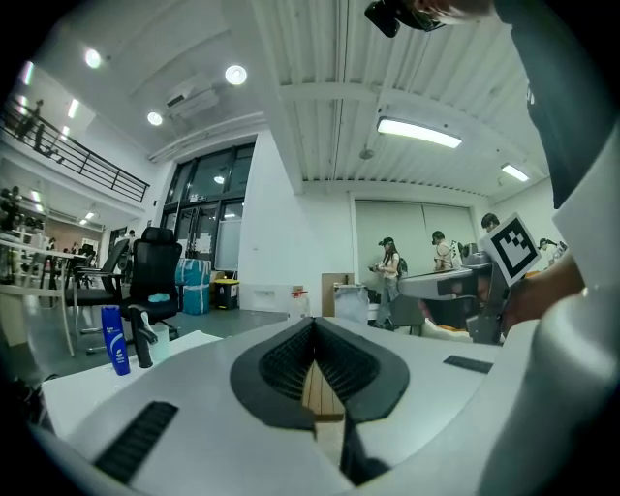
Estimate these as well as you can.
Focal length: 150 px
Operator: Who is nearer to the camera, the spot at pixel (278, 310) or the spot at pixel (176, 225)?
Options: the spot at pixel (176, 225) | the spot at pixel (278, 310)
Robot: the spot at pixel (278, 310)
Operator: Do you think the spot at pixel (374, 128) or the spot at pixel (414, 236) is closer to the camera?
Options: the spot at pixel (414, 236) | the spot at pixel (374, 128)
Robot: the spot at pixel (374, 128)
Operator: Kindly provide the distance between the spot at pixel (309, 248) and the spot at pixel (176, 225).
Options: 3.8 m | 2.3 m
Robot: 3.8 m
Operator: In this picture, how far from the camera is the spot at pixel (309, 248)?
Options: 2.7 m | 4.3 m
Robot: 2.7 m
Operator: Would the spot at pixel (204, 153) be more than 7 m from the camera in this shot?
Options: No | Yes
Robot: No
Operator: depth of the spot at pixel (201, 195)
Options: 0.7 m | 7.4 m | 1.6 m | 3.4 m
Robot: 3.4 m
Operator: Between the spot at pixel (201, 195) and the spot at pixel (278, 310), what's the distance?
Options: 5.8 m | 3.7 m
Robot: 3.7 m
